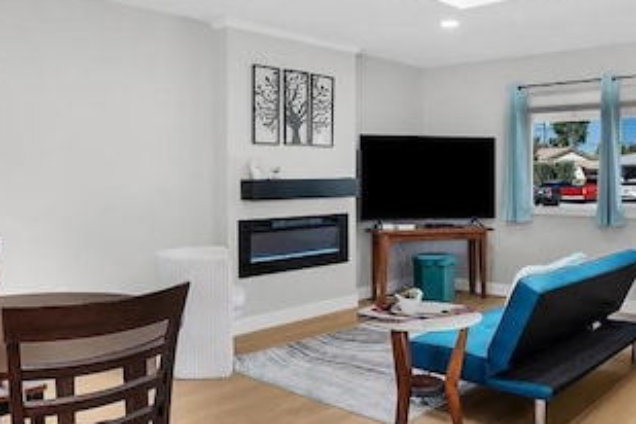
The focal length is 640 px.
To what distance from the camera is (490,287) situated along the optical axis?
6.59 metres

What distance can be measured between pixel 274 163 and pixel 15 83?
6.52ft

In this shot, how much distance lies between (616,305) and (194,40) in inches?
142

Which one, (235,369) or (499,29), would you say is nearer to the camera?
(235,369)

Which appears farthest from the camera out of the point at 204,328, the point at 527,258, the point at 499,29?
the point at 527,258

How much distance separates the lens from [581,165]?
6.07 meters

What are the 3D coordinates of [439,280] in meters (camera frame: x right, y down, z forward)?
(1.18, 0.66, 6.14)

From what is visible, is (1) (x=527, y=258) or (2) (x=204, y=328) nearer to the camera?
(2) (x=204, y=328)

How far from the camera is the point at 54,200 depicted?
430 centimetres

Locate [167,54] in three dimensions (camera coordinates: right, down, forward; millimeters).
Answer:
(-1107, -1183, 4822)

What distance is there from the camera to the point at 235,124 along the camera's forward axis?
16.5 feet

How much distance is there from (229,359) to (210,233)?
1.27m

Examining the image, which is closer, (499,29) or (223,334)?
(223,334)

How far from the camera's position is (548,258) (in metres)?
6.12

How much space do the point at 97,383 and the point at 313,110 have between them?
110 inches

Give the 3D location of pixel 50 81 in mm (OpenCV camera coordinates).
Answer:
(-1715, -854, 4250)

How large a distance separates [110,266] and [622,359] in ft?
11.8

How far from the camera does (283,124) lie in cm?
534

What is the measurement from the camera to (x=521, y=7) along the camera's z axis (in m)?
4.43

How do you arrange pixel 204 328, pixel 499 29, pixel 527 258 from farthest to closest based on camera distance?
pixel 527 258 → pixel 499 29 → pixel 204 328

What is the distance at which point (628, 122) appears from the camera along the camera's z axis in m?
5.70

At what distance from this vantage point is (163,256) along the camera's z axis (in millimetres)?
4280

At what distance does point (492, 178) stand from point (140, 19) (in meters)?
3.68
